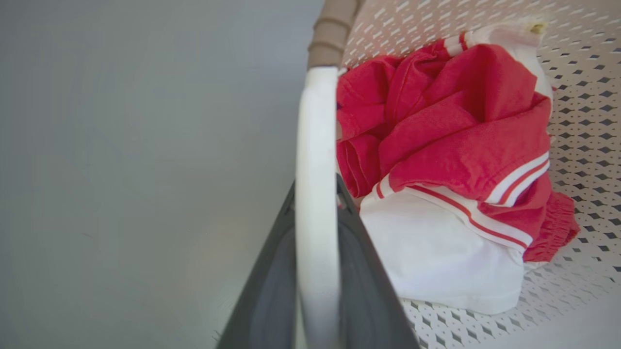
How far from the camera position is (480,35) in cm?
17.1

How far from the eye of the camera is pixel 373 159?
19.3 centimetres

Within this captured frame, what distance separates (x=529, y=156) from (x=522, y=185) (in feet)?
0.060

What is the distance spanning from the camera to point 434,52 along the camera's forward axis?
0.608ft

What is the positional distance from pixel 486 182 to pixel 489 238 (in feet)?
0.168

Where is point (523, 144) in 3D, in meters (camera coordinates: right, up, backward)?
(0.131, 0.013, -0.141)

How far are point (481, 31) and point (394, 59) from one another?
0.207ft

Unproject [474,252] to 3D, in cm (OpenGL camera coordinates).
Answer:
(11.5, -6.0, -16.3)

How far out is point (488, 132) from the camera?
0.141 meters

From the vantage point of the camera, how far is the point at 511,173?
140 millimetres

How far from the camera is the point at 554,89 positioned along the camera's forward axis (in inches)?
7.75

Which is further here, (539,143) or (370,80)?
(370,80)

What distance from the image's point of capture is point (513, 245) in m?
0.158

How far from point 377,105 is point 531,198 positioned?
0.408 ft

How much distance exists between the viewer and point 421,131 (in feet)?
0.544

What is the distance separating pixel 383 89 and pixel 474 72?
0.210ft

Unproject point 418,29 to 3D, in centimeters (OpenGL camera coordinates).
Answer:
(8.1, 10.2, -17.4)

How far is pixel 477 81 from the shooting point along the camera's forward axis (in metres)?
0.163
